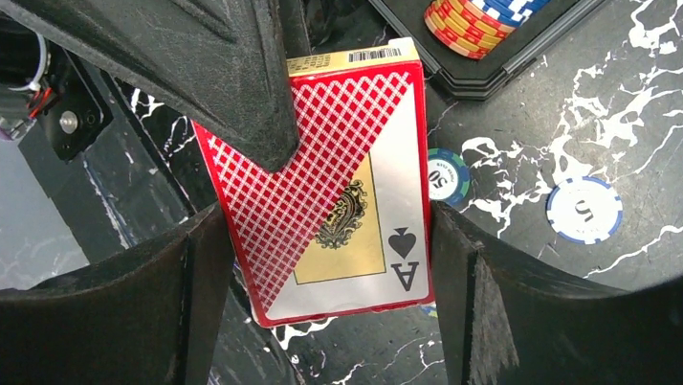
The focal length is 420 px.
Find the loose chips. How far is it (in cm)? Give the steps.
Pixel: (583, 211)
Edge pixels: (575, 242), (593, 177)
Span in pixels = √((593 − 575)² + (242 − 177)²) = 67 px
Actual span ≈ 4.0 cm
Depth = focal length × actual span / span in pixels = 420 × 4.0 / 67 = 25.1 cm
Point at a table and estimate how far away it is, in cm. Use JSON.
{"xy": [674, 117], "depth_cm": 22.7}
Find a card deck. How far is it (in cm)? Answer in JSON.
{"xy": [368, 165], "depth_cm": 11.9}
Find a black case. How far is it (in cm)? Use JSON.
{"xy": [483, 83], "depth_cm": 20.9}
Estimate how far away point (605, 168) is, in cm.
23.9
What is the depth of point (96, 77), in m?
0.364
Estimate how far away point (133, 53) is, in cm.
9.7
